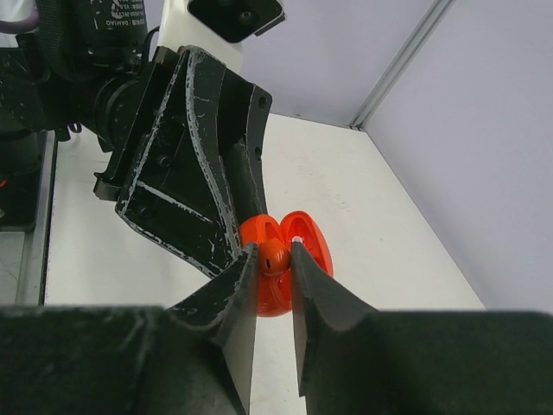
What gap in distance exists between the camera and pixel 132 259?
39.9cm

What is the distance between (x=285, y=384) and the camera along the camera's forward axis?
1.251ft

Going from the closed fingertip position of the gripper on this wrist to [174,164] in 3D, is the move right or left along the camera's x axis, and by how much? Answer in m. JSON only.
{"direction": "left", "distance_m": 0.055}

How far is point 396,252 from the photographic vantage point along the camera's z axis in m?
0.627

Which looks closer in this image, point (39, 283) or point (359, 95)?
point (39, 283)

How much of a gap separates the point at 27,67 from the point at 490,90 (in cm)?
74.6

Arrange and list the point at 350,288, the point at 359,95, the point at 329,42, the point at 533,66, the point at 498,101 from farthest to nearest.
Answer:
the point at 359,95, the point at 329,42, the point at 498,101, the point at 533,66, the point at 350,288

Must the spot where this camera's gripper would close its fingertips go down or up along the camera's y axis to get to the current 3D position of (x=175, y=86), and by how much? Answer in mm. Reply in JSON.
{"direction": "up", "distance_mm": 81}

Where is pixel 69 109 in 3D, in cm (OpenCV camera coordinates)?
(-16.0, -7.7, 25.6)

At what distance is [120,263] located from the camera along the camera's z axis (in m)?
0.390

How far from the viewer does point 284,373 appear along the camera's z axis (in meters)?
0.390

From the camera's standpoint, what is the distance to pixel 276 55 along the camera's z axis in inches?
29.58

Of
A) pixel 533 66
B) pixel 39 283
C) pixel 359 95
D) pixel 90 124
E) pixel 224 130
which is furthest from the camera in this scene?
pixel 359 95

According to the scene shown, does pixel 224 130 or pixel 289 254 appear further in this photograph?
pixel 224 130

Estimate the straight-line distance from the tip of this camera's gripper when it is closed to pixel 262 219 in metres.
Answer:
0.022

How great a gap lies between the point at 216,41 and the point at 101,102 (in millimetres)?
90

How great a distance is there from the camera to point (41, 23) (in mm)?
214

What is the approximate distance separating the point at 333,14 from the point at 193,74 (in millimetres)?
668

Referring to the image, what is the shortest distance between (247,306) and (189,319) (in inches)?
0.67

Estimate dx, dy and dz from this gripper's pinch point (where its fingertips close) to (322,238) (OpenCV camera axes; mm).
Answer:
(25, -3, 24)

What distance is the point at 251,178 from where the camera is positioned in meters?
0.195

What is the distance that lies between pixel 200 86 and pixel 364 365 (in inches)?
6.36

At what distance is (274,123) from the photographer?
740mm

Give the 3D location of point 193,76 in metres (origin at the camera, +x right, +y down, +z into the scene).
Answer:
(-0.042, -0.066, 0.166)

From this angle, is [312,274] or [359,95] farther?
[359,95]

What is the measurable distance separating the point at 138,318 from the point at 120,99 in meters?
0.215

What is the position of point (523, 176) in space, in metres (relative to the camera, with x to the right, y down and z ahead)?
(0.448, -0.060, 0.607)
